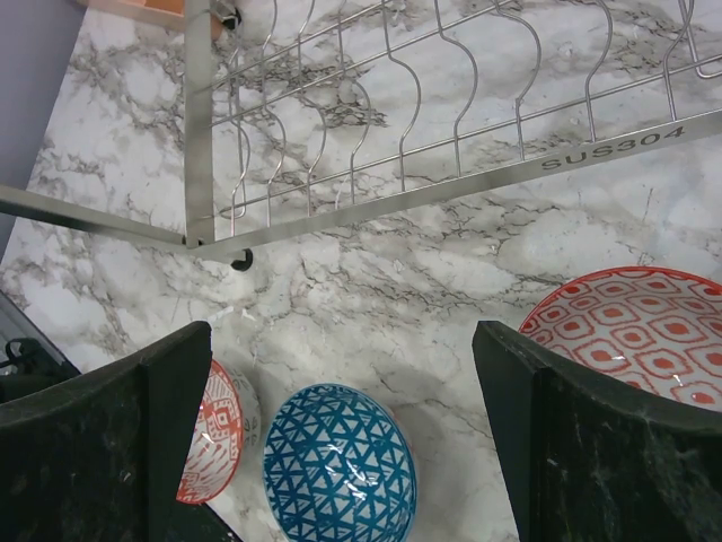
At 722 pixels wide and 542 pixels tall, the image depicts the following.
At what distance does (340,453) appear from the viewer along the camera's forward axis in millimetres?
335

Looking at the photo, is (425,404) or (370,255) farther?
(370,255)

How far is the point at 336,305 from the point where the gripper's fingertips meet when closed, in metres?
0.218

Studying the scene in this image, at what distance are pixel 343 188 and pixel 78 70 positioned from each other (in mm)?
500

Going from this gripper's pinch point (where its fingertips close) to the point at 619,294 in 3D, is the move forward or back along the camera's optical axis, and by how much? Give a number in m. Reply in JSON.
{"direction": "forward", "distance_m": 0.072}

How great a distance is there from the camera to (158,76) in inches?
20.59

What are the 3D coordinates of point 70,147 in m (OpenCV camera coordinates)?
(-0.402, -0.172, 0.603)

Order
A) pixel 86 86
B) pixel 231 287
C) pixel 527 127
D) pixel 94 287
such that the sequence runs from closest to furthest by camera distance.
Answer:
pixel 527 127, pixel 231 287, pixel 94 287, pixel 86 86

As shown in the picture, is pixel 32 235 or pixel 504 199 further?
pixel 32 235

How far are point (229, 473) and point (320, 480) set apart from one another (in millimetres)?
68

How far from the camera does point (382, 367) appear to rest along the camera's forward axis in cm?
34.0

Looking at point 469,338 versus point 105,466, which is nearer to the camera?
point 105,466

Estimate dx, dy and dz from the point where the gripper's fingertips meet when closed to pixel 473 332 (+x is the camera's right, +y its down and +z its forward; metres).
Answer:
(0.084, 0.023, 0.161)

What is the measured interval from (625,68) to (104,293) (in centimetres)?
55.8

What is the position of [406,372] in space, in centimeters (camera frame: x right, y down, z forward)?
(3.2, 7.3, 33.0)

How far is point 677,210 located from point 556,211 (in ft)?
0.218

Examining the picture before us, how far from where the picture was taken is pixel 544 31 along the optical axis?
1.016 ft

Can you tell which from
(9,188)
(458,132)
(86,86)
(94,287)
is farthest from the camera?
(86,86)

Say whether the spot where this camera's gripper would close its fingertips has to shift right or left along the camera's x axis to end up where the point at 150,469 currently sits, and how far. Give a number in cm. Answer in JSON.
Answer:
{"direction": "left", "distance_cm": 4.3}

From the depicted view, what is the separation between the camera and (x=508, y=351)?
11.6 cm

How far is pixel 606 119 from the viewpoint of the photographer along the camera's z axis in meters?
0.284

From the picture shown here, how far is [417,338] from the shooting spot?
329mm

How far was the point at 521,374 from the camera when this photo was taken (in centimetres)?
10.6

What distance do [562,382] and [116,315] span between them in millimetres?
531

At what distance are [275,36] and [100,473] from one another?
1.469 feet

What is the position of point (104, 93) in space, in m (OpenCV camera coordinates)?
(-0.340, -0.236, 0.577)

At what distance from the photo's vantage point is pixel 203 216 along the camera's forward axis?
36.3cm
